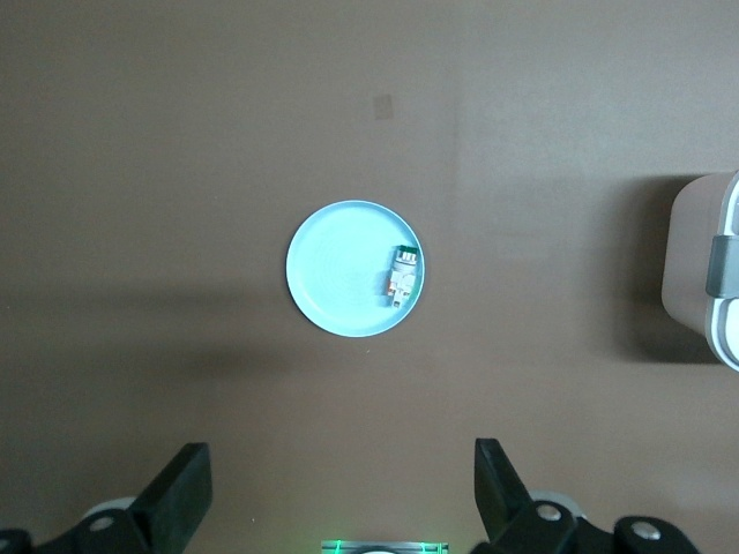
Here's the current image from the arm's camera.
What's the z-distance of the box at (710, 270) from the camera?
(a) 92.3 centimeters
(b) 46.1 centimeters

b

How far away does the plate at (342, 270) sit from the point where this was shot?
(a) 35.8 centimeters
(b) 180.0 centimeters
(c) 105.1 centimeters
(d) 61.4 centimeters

d

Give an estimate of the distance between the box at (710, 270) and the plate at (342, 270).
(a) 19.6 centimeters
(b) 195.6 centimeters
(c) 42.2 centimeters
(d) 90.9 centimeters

c

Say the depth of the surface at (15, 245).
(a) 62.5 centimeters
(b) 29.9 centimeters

a

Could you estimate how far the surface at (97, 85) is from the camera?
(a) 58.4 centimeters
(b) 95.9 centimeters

a

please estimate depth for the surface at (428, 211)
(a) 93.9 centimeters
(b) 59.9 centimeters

b

